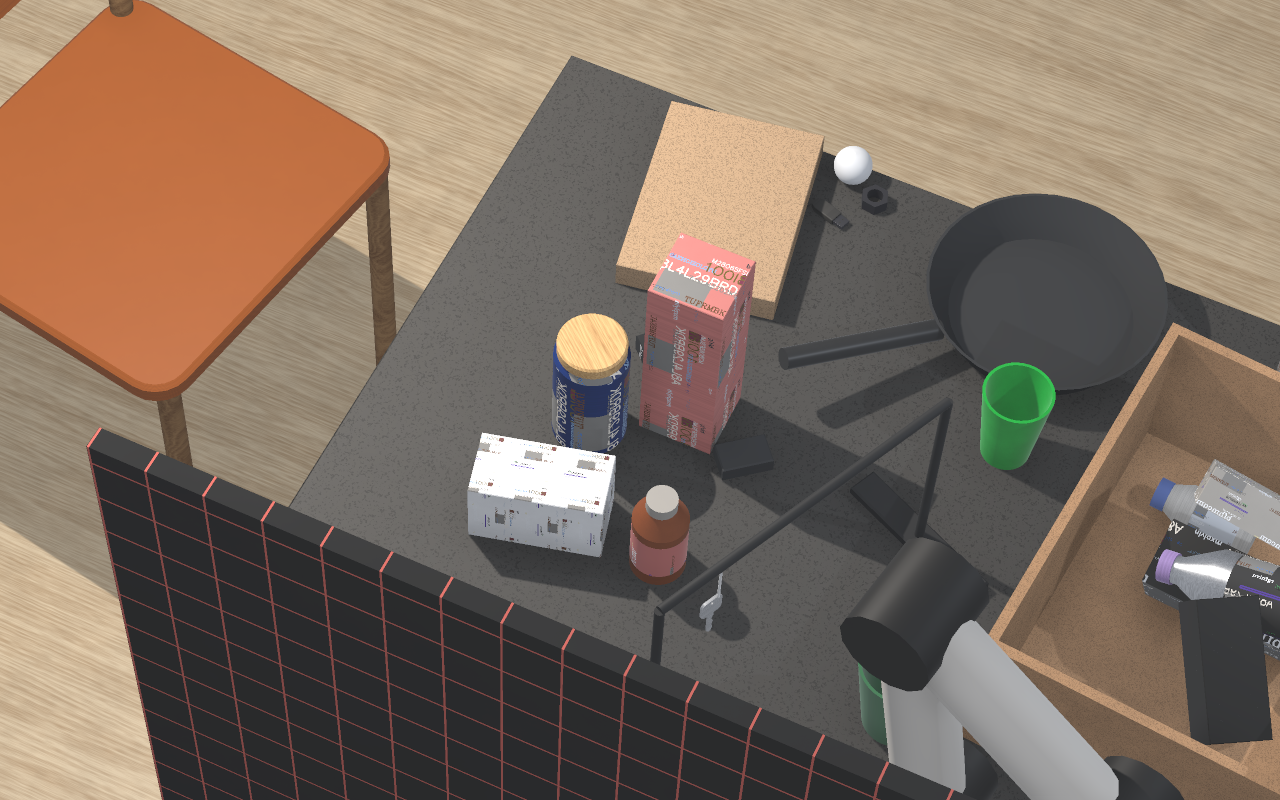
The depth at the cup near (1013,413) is 293 centimetres.
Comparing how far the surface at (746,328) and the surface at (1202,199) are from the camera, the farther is the surface at (1202,199).
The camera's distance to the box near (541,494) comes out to 280 centimetres.
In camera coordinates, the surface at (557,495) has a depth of 280 centimetres.
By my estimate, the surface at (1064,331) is 301 centimetres from the camera.
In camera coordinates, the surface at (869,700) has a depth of 269 centimetres.
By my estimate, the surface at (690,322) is 276 centimetres from the camera.
